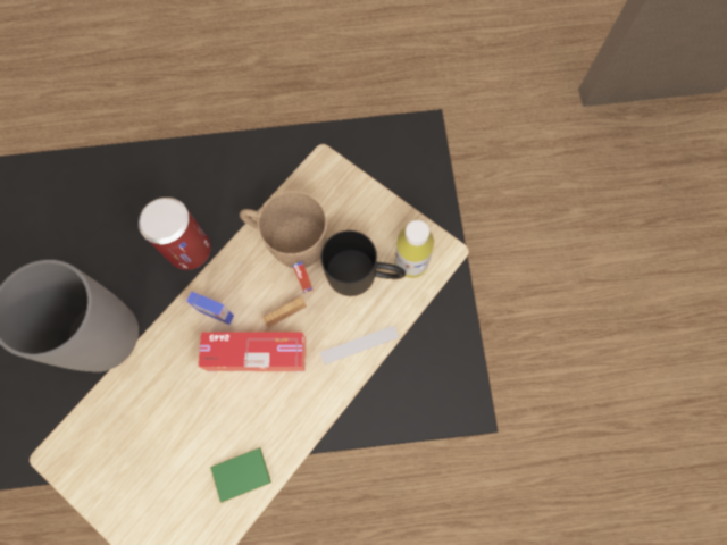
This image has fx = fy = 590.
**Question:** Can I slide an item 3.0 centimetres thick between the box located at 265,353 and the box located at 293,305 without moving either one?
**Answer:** No

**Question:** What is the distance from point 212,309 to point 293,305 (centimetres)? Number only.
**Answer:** 11.1

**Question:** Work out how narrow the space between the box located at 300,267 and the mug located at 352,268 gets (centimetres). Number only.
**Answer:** 2.2

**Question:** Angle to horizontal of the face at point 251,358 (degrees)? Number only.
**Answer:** 0

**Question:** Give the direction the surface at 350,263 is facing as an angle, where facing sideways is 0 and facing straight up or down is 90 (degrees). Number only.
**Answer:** 90

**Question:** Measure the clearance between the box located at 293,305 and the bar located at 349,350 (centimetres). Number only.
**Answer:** 6.9

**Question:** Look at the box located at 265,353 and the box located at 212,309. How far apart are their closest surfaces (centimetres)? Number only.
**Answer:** 2.0

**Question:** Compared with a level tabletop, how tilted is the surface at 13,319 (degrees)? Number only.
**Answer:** 90

